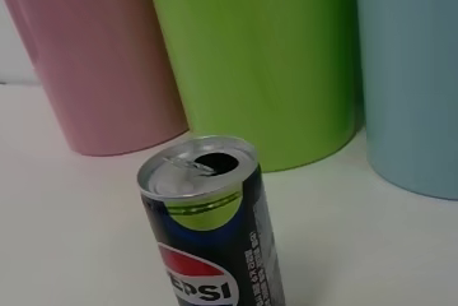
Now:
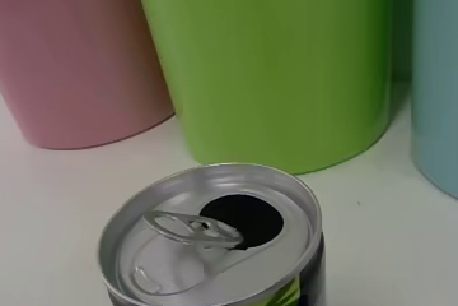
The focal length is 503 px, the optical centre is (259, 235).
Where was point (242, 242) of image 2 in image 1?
[214, 173]
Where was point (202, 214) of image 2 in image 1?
[195, 161]
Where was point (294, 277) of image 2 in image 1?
[239, 183]
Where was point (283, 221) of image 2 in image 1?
[238, 162]
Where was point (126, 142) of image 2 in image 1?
[151, 150]
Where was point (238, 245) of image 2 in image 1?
[212, 174]
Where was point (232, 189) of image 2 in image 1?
[212, 150]
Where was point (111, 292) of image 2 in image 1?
[144, 194]
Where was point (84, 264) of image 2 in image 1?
[118, 232]
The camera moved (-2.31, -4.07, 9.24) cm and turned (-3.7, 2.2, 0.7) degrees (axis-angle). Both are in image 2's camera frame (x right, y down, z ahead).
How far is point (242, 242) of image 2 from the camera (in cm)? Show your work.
In image 1: (214, 173)
Lens distortion: small
Corrected for the turn = (214, 173) rotated by (3.7, -2.2, -0.7) degrees = (193, 140)
Disparity in y = 140 − 242 = -102 px
Pixels from centre = 140 − 235 = -95 px
Depth = (focal length × move down − pixels from centre × move ahead) / disparity = (503 × (-4.07) − (-95) × 9.24) / (-102) = (-2047.21 − (-877.8)) / (-102) = -1169.41 / (-102) = 11.5 cm
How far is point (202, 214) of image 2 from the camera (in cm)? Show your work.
In image 1: (195, 161)
Lens distortion: small
Corrected for the turn = (195, 161) rotated by (3.7, -2.2, -0.7) degrees = (173, 128)
Disparity in y = 128 − 214 = -86 px
Pixels from centre = 128 − 235 = -107 px
Depth = (focal length × move down − pixels from centre × move ahead) / disparity = (503 × (-4.07) − (-107) × 9.24) / (-86) = (-2047.21 − (-988.68)) / (-86) = -1058.53 / (-86) = 12.3 cm
